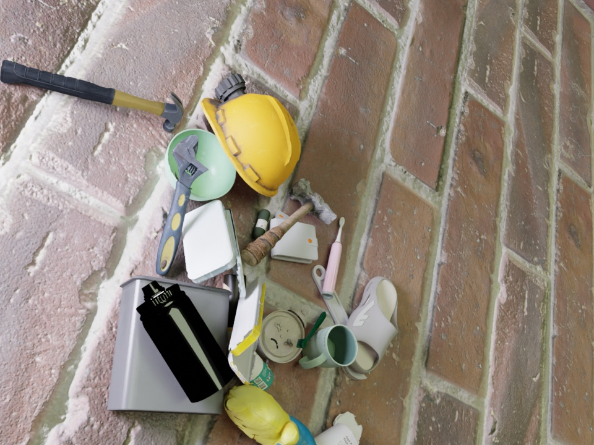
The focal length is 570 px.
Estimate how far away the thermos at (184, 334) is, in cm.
92.6
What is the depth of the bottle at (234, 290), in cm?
111.9
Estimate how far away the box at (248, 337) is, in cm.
101.0
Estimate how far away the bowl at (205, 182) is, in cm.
115.3
